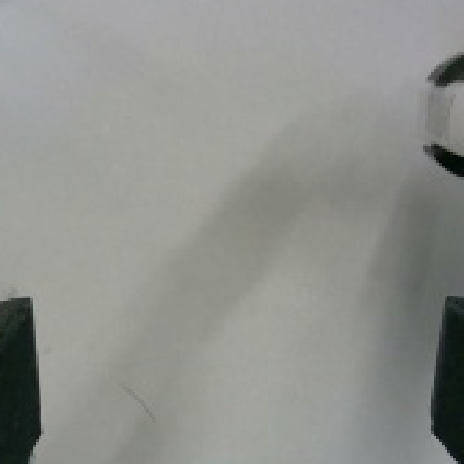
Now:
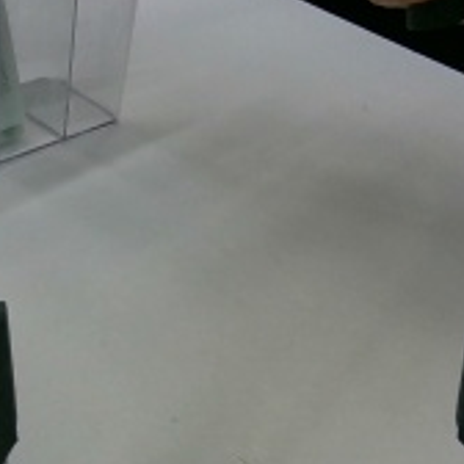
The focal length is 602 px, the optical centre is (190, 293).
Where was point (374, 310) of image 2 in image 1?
[266, 201]
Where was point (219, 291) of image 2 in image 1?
[95, 191]
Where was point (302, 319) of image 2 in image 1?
[189, 217]
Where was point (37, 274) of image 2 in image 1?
out of view
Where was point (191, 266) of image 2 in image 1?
[62, 162]
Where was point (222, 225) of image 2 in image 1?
[96, 107]
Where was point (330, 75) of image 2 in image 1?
out of view
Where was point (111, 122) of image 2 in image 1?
out of view
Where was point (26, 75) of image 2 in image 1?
out of view
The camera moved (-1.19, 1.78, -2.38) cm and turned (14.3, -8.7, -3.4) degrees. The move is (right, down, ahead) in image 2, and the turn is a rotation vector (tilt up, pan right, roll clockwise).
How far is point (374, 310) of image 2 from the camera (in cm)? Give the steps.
Match in image 1: (266, 201)
Lens distortion: small
Without the rotation = (266, 201) rotated by (-14.3, 8.7, 3.4) degrees = (362, 359)
Disparity in y = 359 - 310 = 49 px
Pixels from centre = 359 - 293 = 66 px
Depth = (focal length × move down - pixels from centre × move ahead) / disparity = (602 × 1.78 - 66 × (-2.38)) / 49 = (1071.56 - (-157.08)) / 49 = 1228.64 / 49 = 25.1 cm
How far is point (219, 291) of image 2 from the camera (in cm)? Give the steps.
Match in image 1: (95, 191)
Lens distortion: small
Without the rotation = (95, 191) rotated by (-14.3, 8.7, 3.4) degrees = (190, 340)
Disparity in y = 340 - 291 = 49 px
Pixels from centre = 340 - 293 = 47 px
Depth = (focal length × move down - pixels from centre × move ahead) / disparity = (602 × 1.78 - 47 × (-2.38)) / 49 = (1071.56 - (-111.86)) / 49 = 1183.42 / 49 = 24.2 cm
